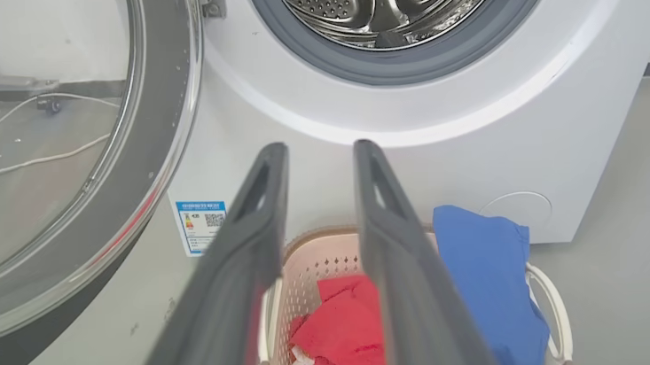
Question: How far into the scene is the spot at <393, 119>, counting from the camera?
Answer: 547 mm

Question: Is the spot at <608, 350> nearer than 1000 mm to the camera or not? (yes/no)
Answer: yes

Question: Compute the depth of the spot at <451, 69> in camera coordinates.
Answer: 505 mm

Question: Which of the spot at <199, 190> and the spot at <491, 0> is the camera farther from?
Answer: the spot at <199, 190>

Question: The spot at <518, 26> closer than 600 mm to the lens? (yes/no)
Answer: yes

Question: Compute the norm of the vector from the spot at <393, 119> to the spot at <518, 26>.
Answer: 183 mm

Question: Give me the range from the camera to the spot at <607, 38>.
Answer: 458 mm

